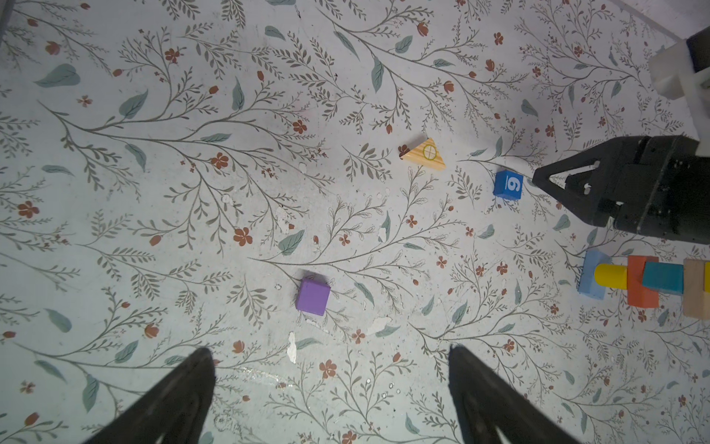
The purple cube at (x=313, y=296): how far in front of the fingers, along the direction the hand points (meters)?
0.137 meters
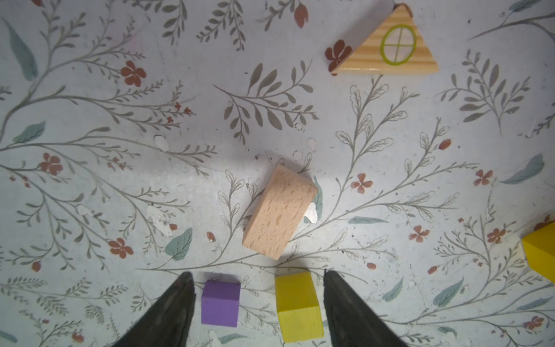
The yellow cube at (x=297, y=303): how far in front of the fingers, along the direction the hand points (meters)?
0.024 meters
